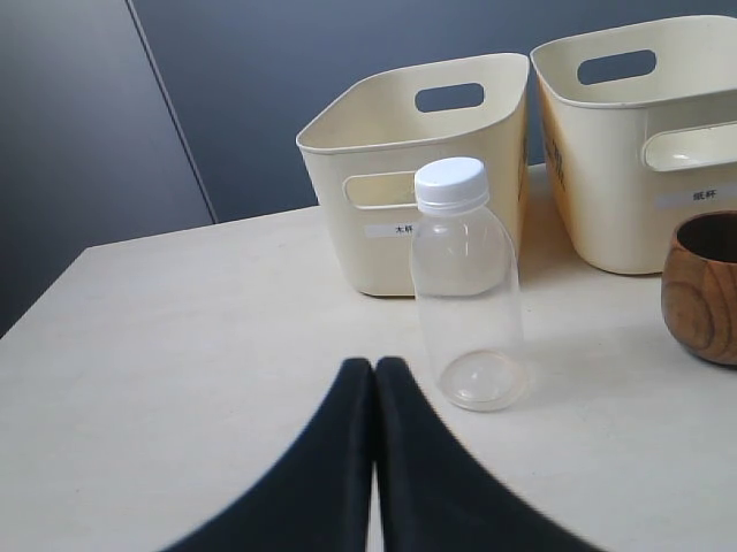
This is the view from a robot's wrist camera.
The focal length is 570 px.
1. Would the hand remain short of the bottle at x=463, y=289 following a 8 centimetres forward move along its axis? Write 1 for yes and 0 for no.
1
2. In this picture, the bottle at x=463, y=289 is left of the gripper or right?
right
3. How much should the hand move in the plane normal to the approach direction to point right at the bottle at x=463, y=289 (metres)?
right by 0.054 metres, down by 0.064 metres
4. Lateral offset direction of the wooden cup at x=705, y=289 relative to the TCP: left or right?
right
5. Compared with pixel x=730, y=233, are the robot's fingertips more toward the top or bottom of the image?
bottom
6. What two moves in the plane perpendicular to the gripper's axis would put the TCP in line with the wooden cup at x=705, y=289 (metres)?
right by 0.195 metres, down by 0.066 metres
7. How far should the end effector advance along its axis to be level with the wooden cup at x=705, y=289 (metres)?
0.202 metres
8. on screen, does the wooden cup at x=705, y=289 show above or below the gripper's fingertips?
above
